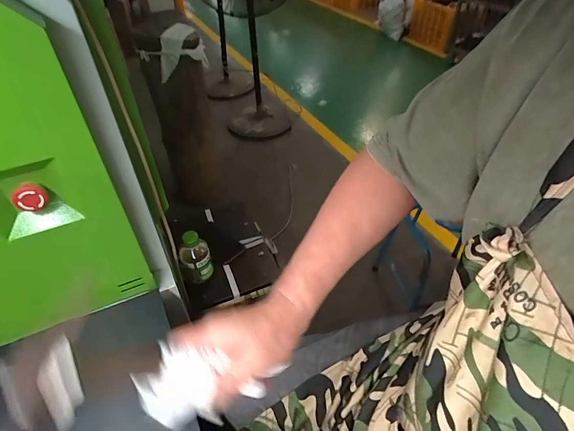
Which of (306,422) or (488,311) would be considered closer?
(488,311)

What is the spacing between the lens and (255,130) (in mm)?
2197

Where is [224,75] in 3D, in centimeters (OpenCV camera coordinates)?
(-43.6, -97.3, 254.9)

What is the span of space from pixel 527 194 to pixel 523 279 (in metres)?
0.06

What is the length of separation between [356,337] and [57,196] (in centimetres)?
46.5

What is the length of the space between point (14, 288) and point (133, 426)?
0.29m

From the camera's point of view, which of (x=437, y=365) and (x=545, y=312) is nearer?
(x=545, y=312)

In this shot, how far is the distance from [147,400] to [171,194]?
1.58 m

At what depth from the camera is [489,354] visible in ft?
0.83

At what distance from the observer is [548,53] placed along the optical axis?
0.755ft

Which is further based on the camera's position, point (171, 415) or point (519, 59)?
point (171, 415)

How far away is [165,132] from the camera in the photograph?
1.48 m

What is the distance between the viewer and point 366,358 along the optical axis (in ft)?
1.65

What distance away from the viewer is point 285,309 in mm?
365

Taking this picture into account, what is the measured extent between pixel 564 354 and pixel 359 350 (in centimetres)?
34.2

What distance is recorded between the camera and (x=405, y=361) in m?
0.45

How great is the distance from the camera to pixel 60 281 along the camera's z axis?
0.59 meters

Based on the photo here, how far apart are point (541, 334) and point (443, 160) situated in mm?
178

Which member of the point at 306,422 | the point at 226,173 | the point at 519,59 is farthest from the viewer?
the point at 226,173

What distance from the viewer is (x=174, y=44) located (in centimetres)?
132.2

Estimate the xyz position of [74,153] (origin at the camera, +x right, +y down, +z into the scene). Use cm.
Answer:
(-27.4, -8.0, 47.3)

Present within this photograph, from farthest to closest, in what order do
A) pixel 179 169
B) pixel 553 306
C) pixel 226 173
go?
1. pixel 226 173
2. pixel 179 169
3. pixel 553 306

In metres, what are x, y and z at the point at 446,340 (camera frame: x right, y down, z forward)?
(0.126, 0.099, 0.291)
